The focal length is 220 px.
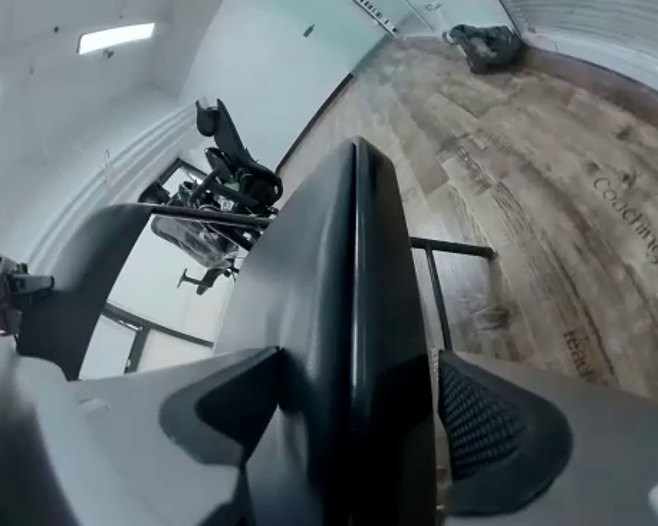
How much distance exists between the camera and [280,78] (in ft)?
9.685

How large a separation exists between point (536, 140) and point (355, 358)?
0.691 meters

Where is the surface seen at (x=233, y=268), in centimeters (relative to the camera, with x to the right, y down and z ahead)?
(-93.3, 5.6, 206.8)

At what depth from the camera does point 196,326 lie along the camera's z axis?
266.1cm

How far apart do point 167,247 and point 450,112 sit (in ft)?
11.611

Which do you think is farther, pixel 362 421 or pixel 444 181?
pixel 444 181

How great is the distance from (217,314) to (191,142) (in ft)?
10.067

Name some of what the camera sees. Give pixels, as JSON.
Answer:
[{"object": "dark bag", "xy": [483, 45]}]

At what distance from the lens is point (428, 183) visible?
661 mm

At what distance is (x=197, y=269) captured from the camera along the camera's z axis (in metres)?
2.945

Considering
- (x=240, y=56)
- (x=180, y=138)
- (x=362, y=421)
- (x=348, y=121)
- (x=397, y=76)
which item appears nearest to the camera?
(x=362, y=421)

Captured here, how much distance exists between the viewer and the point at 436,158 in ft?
2.202

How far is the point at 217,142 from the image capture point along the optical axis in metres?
1.413

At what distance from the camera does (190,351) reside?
249.9 centimetres

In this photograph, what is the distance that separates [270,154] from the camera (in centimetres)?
417.7

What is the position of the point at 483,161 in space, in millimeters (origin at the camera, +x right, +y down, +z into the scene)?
(444, -292, 495)

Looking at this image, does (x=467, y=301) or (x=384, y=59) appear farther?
(x=384, y=59)

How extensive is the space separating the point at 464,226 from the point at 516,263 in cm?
17.4
